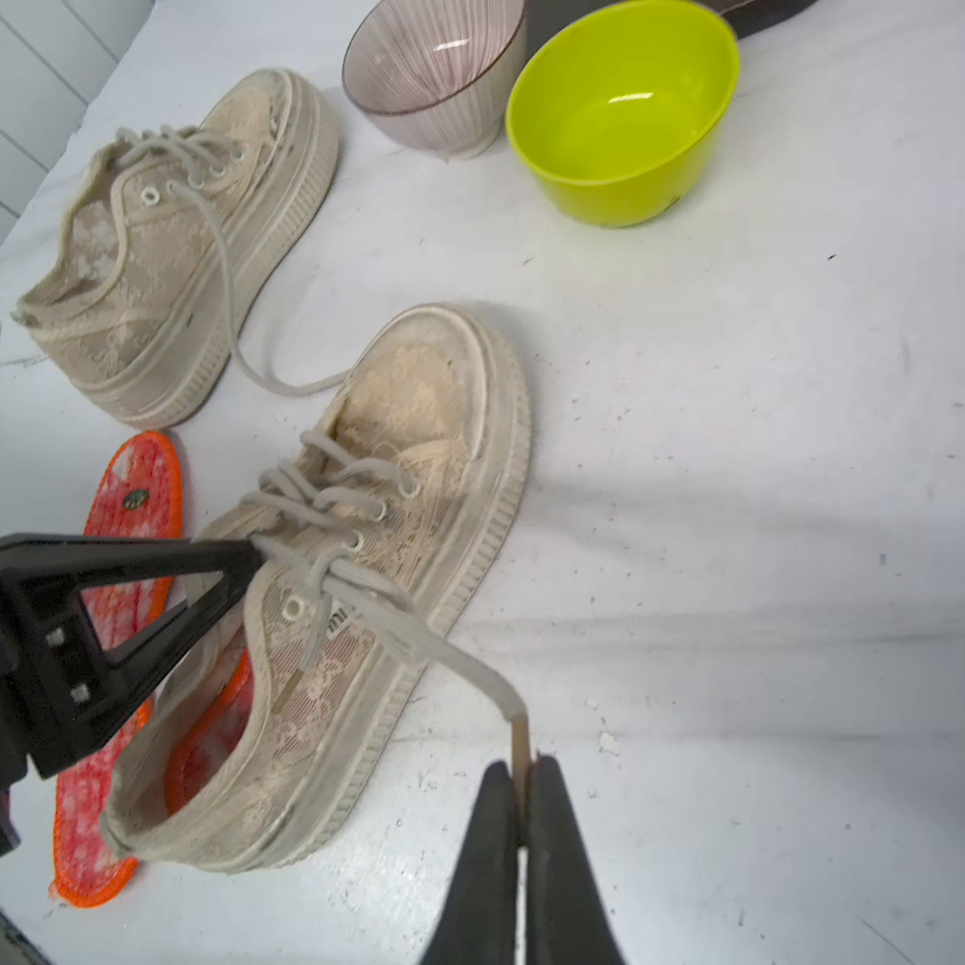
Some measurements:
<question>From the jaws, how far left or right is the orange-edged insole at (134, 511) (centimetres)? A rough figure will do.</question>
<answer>24cm left to line up with the orange-edged insole at (134, 511).</answer>
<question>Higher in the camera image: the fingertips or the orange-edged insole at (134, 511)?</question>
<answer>In the camera image, the orange-edged insole at (134, 511) appears higher than the fingertips.</answer>
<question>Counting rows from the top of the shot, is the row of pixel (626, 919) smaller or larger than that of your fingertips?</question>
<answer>The row number is larger for pixel (626, 919).</answer>
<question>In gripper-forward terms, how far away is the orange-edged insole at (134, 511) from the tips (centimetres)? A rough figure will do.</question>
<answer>About 22cm, forward only.</answer>
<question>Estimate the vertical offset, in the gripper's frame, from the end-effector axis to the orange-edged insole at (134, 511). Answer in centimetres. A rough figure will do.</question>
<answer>The gripper's vertical error to the orange-edged insole at (134, 511), expressed in its own frame, is 7cm down.</answer>
